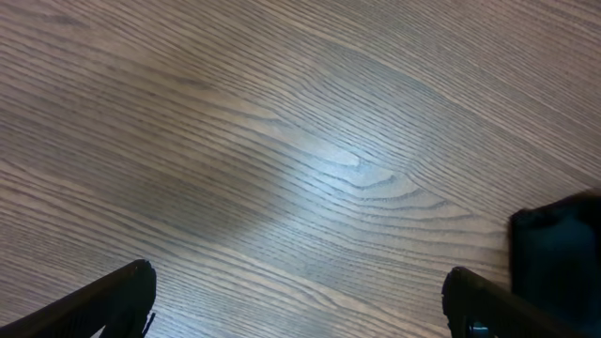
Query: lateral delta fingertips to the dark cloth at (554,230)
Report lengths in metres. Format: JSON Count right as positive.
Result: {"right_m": 0.270}
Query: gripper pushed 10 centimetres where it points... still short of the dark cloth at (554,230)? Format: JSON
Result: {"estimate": true}
